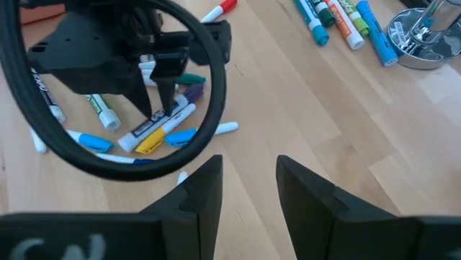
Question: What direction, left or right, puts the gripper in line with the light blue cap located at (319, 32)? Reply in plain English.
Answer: In this image, the light blue cap located at (319, 32) sits on the gripper's right.

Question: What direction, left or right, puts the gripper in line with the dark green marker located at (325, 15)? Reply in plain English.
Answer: In this image, the dark green marker located at (325, 15) sits on the gripper's right.

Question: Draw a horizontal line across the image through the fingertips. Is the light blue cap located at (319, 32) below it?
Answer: No.

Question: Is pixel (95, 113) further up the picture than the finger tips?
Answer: Yes.

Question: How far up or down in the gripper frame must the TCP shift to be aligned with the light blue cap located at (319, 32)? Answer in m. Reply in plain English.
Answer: The up/down offset of the light blue cap located at (319, 32) from the tool axis, in the gripper frame, is 0.069 metres up.

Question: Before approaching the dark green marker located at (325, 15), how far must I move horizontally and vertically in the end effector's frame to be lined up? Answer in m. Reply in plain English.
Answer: To line the gripper up with the dark green marker located at (325, 15) in its own frame, it should move 0.137 metres right and 0.094 metres up.

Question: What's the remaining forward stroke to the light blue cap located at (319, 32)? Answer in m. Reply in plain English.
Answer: Counting only the direction the gripper points, the light blue cap located at (319, 32) is ahead of the jaw tips by 0.275 metres.

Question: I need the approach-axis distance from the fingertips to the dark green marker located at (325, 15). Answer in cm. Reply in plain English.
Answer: The dark green marker located at (325, 15) lies ahead of the gripper tips, along the gripper axis, by 30.0 centimetres.

